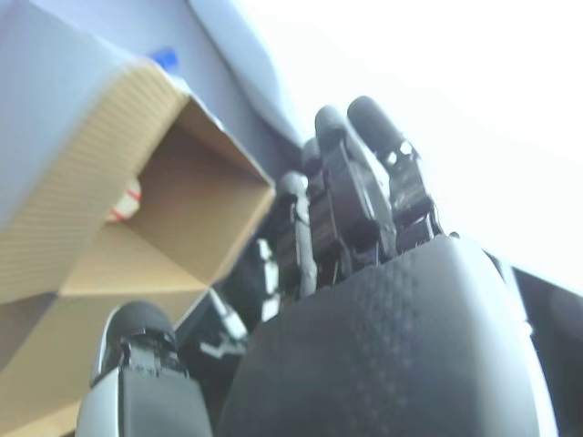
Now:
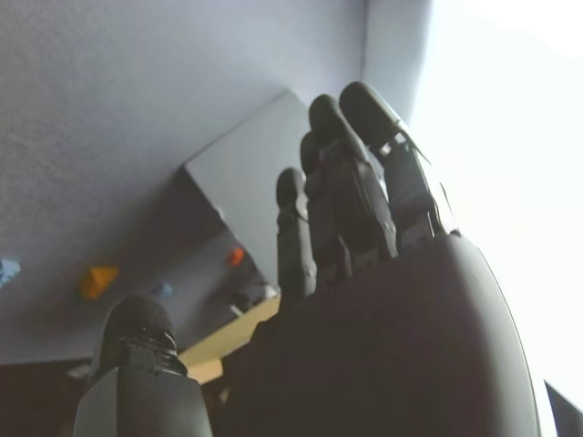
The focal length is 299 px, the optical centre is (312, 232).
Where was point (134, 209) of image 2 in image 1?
out of view
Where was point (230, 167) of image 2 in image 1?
out of view
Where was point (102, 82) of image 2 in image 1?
out of view
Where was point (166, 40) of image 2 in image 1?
out of view
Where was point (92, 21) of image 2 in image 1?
out of view
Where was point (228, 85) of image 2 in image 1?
out of view
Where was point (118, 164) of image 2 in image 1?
out of view
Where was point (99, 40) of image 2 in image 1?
out of view
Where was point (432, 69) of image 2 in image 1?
out of view
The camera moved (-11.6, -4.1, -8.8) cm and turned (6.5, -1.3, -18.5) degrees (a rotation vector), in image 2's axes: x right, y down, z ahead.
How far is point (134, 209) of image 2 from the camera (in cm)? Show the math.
In image 1: out of view, so can't triangulate
Depth ≈ 32.0 cm
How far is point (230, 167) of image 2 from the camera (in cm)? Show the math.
In image 1: out of view, so can't triangulate
Depth ≈ 30.8 cm
